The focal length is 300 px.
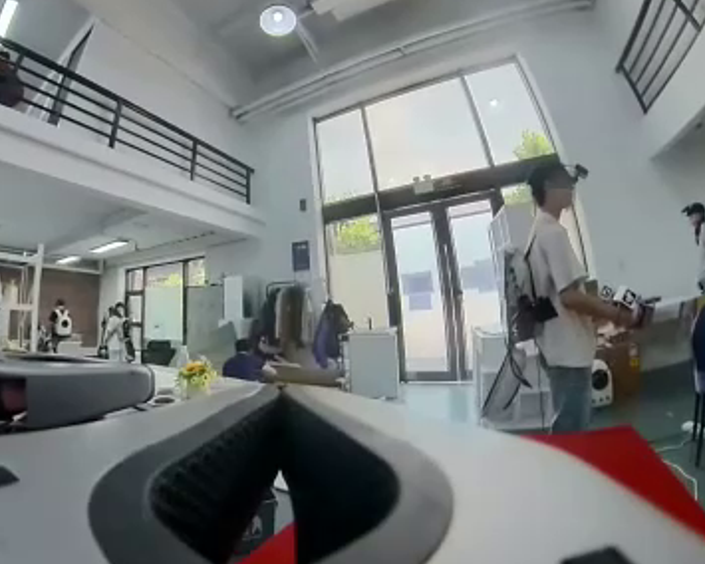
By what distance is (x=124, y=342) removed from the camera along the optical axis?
4263 mm

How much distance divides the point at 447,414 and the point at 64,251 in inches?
258.25

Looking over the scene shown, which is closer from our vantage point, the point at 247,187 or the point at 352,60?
the point at 352,60

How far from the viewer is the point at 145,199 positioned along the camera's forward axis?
2706 mm

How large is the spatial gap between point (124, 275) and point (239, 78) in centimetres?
491.7

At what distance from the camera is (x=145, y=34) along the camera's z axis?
8.402 feet

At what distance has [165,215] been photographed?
10.092 ft

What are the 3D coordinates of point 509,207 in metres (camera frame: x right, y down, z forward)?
(1.611, -0.698, 2.932)

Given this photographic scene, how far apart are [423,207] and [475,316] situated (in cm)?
164.6

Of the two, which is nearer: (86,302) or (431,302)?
(431,302)

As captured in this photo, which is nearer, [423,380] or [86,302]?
[423,380]

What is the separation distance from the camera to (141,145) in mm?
2789

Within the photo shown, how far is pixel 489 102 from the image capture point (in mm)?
3929

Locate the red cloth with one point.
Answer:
[648, 471]

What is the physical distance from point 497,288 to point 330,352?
2228mm

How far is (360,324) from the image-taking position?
171.93 inches

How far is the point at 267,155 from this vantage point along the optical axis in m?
4.536

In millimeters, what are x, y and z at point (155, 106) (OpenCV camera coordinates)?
(-2498, -2262, 2902)
